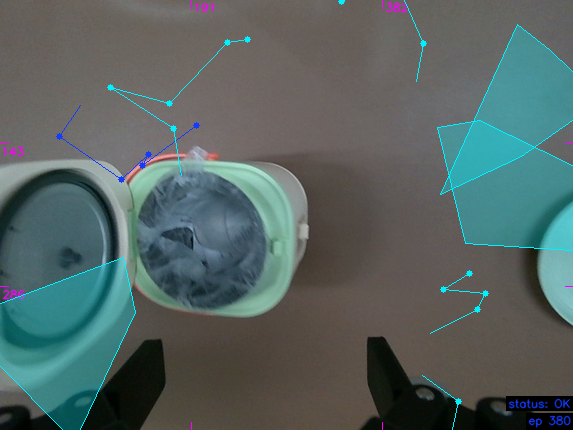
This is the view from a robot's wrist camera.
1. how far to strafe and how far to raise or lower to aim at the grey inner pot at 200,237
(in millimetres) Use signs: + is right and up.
-72, 13
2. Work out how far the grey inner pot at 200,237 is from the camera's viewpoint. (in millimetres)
313
